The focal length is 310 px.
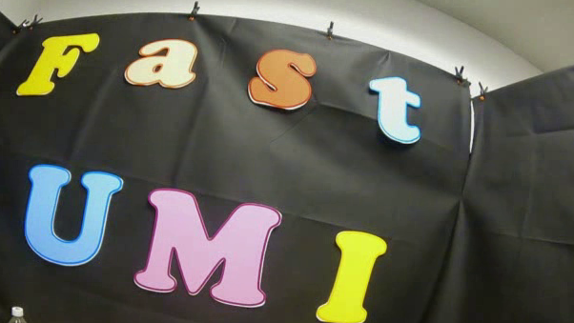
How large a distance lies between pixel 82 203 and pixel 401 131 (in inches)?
39.18

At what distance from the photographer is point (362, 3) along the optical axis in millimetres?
1319

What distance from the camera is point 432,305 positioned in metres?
0.79

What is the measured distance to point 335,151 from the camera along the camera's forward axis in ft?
3.02

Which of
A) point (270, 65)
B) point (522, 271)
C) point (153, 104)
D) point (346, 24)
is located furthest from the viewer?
point (346, 24)

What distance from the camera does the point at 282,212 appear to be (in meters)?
0.82

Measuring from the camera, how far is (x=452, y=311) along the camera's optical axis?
2.453 ft

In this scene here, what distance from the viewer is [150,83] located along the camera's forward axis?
2.974 ft

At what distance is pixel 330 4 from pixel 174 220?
1245 mm

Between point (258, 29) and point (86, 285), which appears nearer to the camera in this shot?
point (86, 285)

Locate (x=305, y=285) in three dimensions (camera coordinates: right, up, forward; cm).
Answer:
(5.4, -37.2, 76.5)

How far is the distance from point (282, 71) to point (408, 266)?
0.79 meters

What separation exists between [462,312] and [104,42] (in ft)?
5.24

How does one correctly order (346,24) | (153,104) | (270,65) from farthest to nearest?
1. (346,24)
2. (270,65)
3. (153,104)

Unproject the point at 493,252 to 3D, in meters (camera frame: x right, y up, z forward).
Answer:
(0.607, -0.258, 0.728)

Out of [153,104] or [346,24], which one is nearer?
[153,104]

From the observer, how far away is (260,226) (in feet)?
2.61

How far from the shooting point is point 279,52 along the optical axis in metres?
1.02

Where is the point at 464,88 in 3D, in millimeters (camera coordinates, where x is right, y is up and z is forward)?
(679, 362, 1046)

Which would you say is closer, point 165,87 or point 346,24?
point 165,87

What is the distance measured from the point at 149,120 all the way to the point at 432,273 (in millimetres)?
1009

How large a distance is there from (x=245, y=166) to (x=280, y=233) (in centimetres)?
23.3

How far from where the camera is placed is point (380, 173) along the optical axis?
3.011ft
